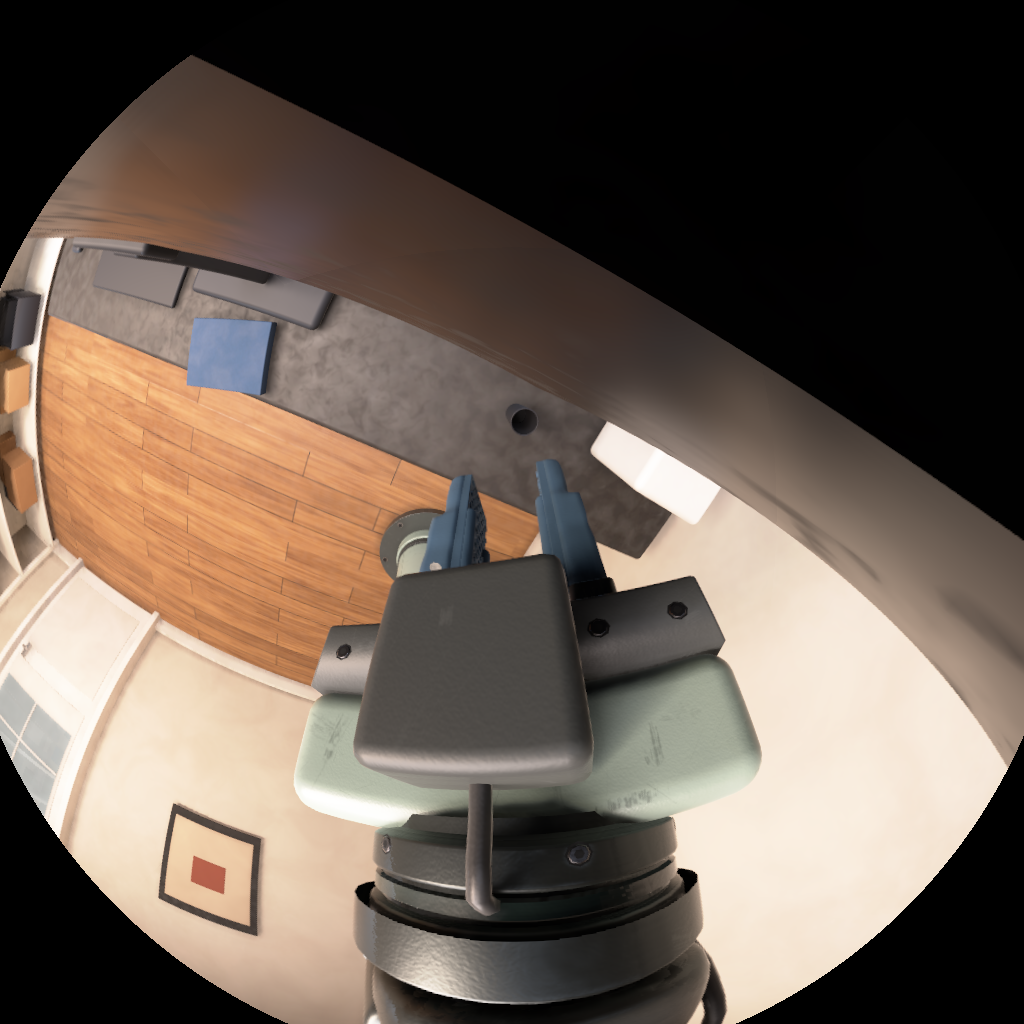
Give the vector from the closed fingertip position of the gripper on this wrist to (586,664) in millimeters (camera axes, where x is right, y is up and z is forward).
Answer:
(16, -39, -98)

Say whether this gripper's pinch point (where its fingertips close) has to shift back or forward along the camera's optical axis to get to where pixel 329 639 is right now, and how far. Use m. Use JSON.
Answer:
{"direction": "back", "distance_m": 0.083}

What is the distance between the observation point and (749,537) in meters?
0.720

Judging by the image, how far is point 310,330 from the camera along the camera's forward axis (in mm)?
505

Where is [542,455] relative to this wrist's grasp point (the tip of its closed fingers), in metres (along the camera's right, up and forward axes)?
(0.067, 0.113, 0.564)

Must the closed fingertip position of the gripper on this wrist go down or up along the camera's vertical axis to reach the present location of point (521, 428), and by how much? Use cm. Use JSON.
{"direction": "up", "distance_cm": 15.2}

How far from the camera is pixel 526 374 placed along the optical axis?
0.174 m

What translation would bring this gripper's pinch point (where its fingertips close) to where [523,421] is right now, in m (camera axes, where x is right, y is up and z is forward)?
(0.024, 0.173, 0.505)

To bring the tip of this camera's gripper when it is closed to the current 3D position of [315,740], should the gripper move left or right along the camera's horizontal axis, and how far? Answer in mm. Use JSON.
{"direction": "left", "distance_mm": 41}

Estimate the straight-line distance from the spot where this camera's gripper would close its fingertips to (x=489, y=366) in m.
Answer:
0.534

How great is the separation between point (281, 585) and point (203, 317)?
1.559m

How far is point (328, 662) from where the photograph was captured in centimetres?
6.9

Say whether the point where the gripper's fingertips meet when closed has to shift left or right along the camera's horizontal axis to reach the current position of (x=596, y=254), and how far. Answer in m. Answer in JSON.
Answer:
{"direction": "right", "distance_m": 0.023}

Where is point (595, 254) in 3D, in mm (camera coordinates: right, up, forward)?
(22, 68, 69)

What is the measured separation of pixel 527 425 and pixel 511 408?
0.149 feet

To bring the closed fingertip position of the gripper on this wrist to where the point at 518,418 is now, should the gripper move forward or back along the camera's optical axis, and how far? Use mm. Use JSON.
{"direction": "forward", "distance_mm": 507}

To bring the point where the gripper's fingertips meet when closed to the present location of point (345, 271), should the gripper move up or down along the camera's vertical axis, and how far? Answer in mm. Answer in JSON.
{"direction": "up", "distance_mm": 48}

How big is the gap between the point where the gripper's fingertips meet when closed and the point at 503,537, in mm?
1531

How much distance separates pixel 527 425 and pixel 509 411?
0.147 ft

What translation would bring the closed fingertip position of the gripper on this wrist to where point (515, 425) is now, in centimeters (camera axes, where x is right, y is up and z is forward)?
(0.8, 16.2, 49.5)
